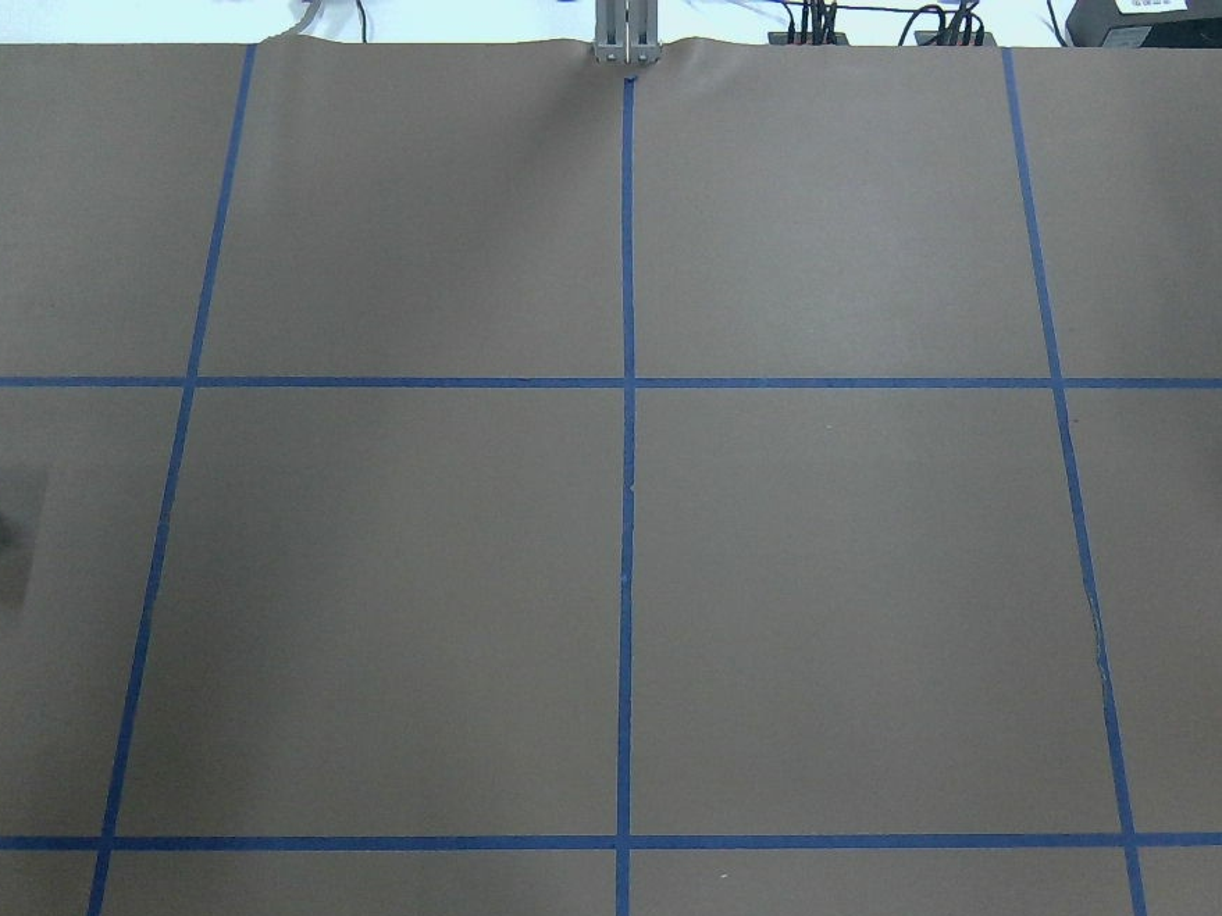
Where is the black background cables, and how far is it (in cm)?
(819, 17), 113.1 cm
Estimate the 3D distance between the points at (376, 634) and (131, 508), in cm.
25.0
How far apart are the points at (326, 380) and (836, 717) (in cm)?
54.6
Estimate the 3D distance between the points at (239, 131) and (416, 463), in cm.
42.2
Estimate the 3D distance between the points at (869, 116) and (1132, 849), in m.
0.739
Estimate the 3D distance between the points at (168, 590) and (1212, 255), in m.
1.022
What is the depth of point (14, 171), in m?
0.976
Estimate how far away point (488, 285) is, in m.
0.936
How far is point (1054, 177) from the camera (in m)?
0.985
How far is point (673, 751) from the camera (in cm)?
78.4
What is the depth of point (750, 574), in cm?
83.7
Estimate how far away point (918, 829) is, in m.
0.765
